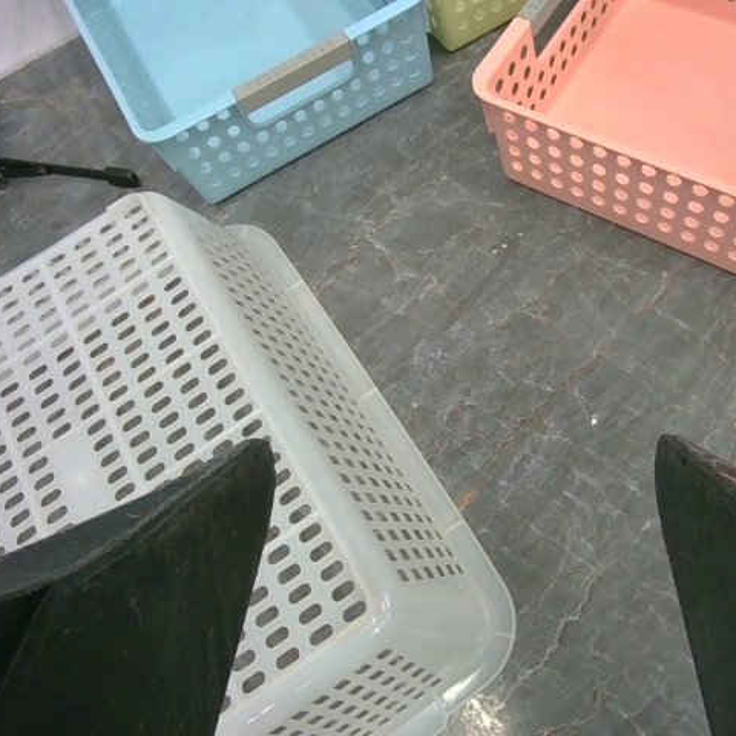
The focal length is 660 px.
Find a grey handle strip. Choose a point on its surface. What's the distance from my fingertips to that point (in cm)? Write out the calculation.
Where the fingertips would meet: pixel (460, 453), depth: about 14.9 cm
Grey handle strip: pixel (330, 54), depth: about 41.3 cm
Forward = object depth - fingertip depth = 41.3 - 14.9 = 26.4 cm
Right of the fingertips: about -8.5 cm
Down from the fingertips: about -21.6 cm
Straight-line distance = sqrt(forward^2 + right^2 + down^2) = sqrt(26.4^2 + (-8.5)^2 + (-21.6)^2) = 35.2 cm
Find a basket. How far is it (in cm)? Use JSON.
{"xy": [149, 348], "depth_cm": 32.1}
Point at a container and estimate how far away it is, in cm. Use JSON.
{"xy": [256, 103], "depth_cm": 41.6}
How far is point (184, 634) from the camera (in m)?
0.102
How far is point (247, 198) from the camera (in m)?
0.480
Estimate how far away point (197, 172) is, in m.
0.443
